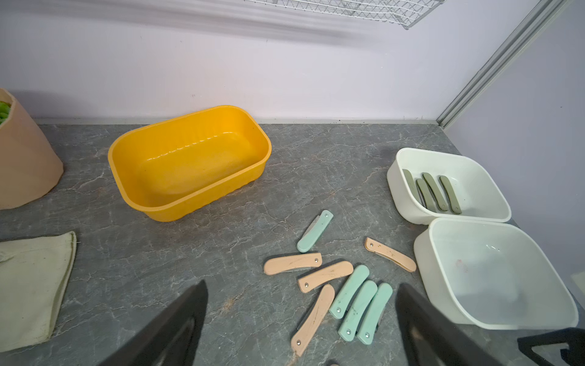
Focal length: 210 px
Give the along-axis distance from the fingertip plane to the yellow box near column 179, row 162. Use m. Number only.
0.318
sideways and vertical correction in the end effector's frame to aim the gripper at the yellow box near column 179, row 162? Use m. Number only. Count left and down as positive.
(+0.228, +0.066)
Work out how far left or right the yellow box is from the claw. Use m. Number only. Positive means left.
+0.228
